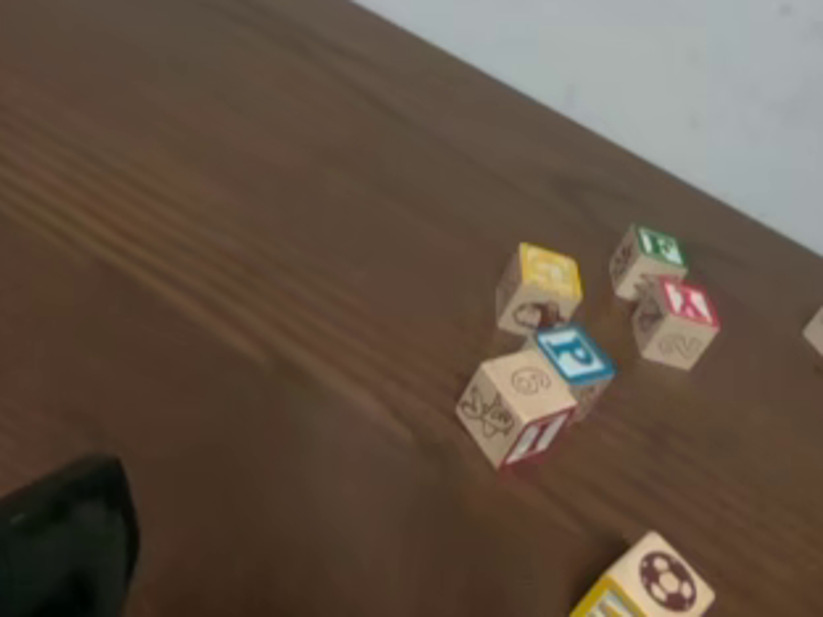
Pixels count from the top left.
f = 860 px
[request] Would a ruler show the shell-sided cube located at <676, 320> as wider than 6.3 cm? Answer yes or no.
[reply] no
